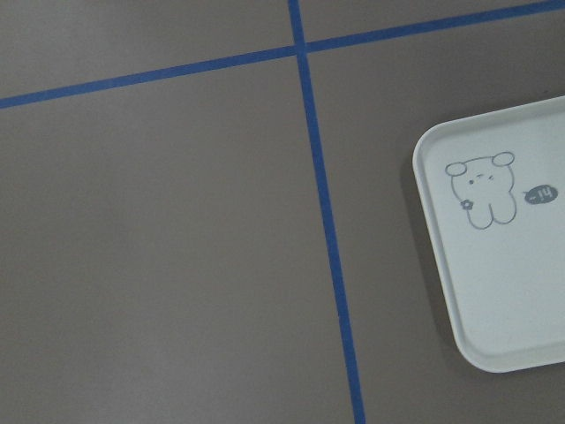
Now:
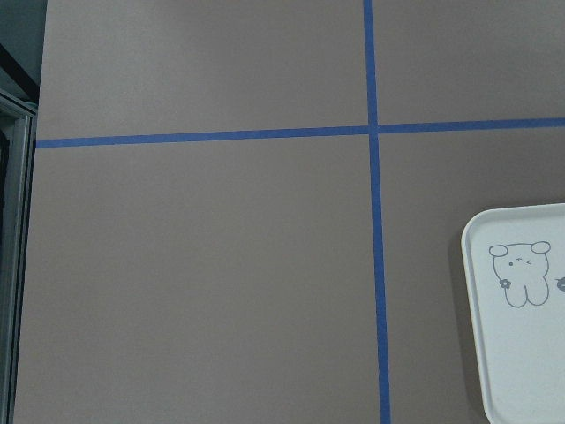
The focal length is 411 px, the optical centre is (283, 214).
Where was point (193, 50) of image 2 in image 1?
out of view
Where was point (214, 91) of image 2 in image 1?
[114, 29]
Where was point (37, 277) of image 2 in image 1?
out of view
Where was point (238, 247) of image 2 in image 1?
[167, 205]
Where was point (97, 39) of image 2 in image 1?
out of view
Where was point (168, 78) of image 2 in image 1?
[60, 21]
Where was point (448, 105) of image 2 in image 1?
[385, 8]
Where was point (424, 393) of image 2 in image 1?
[389, 335]
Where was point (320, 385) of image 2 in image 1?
[276, 342]
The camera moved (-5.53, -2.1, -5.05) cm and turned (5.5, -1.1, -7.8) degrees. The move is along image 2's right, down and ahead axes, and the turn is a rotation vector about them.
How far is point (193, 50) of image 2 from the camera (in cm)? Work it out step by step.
Same point in image 1: out of view, so can't triangulate
Depth: about 48.4 cm
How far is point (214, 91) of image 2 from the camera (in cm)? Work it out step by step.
Same point in image 1: (114, 29)
Lens distortion: small
Without the rotation = (114, 29) rotated by (-5.5, 1.1, 7.8) degrees = (152, 56)
Disparity in x = 152 - 214 = -62 px
Pixels from centre = 152 - 283 = -131 px
Depth = (focal length * move right - pixels from centre * move ahead) / disparity = (411 * (-5.53) - (-131) * (-5.05)) / (-62) = (-2272.83 - 661.55) / (-62) = -2934.38 / (-62) = 47.3 cm
